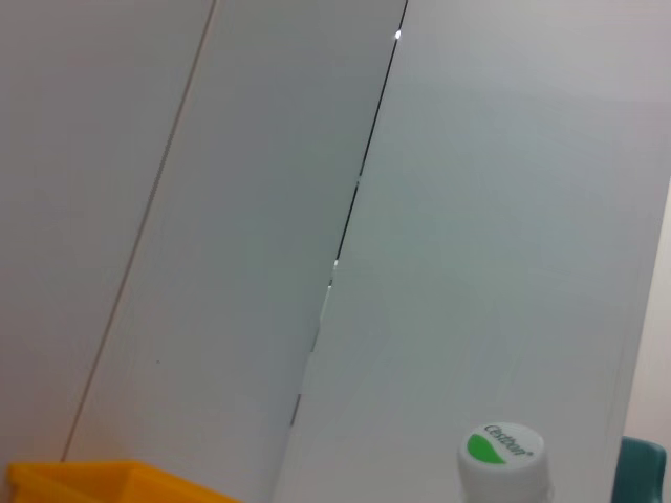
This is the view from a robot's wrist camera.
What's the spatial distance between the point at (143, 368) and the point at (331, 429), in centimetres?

Best guess: 34.5 centimetres.

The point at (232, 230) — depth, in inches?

The point at (232, 230) sits about 26.0 inches away.

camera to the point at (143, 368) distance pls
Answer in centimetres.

Close to 57.1 centimetres.

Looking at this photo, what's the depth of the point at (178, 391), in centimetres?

That's 62.4 centimetres.

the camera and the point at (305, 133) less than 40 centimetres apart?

No.

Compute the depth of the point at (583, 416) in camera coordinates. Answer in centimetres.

It's 74.1 centimetres away.

